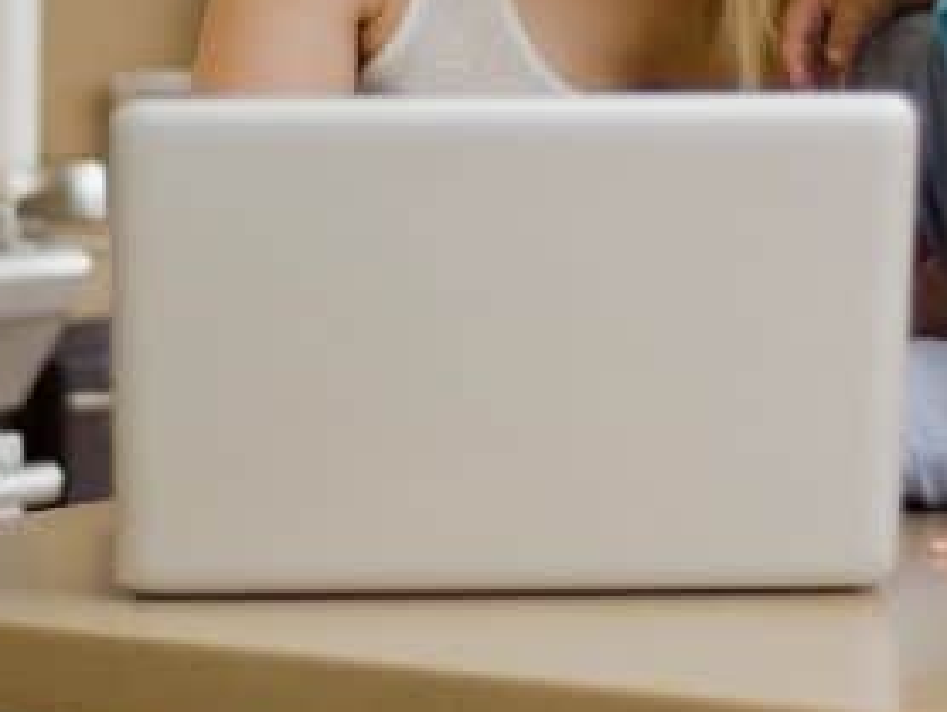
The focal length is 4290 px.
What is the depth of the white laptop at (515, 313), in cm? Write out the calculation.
Endpoints: (111, 343), (905, 343)
True size ≈ 30.1 cm
Size in pixels = 905 − 111 = 794 px
Depth = focal length × true size ÷ size in pixels = 4290 × 30.1 ÷ 794 = 162.6 cm
